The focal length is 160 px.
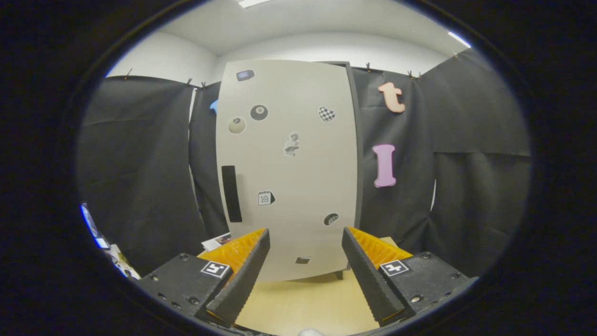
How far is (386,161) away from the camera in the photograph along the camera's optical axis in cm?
81.6

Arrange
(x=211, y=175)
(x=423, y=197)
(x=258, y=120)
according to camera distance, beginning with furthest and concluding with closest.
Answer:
1. (x=211, y=175)
2. (x=423, y=197)
3. (x=258, y=120)

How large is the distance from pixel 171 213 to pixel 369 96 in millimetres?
1617

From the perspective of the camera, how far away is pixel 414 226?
801 mm

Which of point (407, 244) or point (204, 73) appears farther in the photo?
point (204, 73)

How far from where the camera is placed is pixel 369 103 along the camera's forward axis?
822 mm

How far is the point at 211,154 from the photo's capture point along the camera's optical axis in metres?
1.057

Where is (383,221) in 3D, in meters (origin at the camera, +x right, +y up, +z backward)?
(0.549, -0.391, -0.844)

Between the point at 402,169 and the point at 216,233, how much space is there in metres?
1.482

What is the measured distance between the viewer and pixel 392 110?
789 mm

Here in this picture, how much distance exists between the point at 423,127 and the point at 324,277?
114.8 cm

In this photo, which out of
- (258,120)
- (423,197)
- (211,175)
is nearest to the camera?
(258,120)

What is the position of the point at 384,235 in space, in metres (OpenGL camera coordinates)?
(0.584, -0.519, -0.849)

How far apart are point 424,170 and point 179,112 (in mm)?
1857

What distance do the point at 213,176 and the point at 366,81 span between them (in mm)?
1334

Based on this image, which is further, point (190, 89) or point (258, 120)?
point (190, 89)

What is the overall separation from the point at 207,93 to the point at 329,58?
1090 millimetres

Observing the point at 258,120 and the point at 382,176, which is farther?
the point at 382,176

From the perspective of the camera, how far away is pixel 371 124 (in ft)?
2.688

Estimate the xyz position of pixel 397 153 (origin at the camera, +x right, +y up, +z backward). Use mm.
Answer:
(591, 103, -799)

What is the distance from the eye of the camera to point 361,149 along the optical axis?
369mm

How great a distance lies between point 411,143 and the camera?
783mm

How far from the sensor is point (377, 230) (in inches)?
33.68
